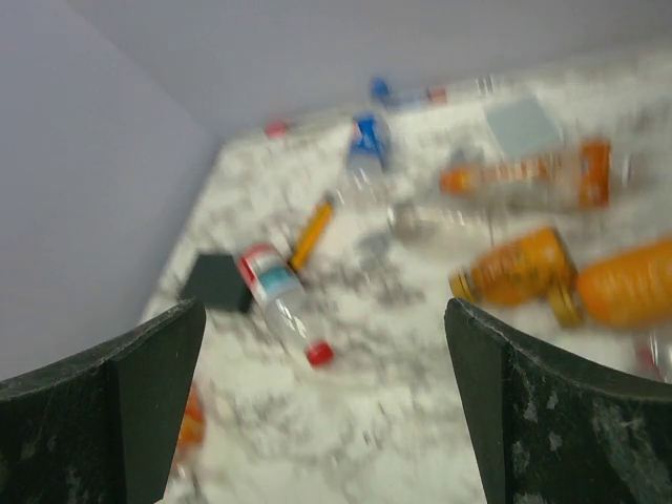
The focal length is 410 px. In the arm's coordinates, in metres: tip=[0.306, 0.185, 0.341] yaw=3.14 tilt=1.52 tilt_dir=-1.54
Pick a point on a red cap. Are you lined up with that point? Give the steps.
Red cap: pixel (318, 354)
Going straight down, the gripper lands at: (509, 456)
Error right in the image ≈ -0.183 m
Error up in the image ≈ 0.126 m
Image right, in the arm's axes = (cos(yaw), sin(yaw)) = (cos(3.14), sin(3.14)) = (-1.000, 0.002)
Image up, in the arm's axes = (-sin(yaw), cos(yaw)) = (-0.002, -1.000)
Move = error right × image right + error up × image up = -0.183 × (-1.000, 0.002) + 0.126 × (-0.002, -1.000) = (0.183, -0.126) m
Target = tip + move = (0.306, 0.185) + (0.183, -0.126) = (0.489, 0.059) m
Length of the move = √(0.183² + (-0.126)²) = 0.222 m
Lined up (within 0.02 m)? 0.222 ≥ 0.02, so no
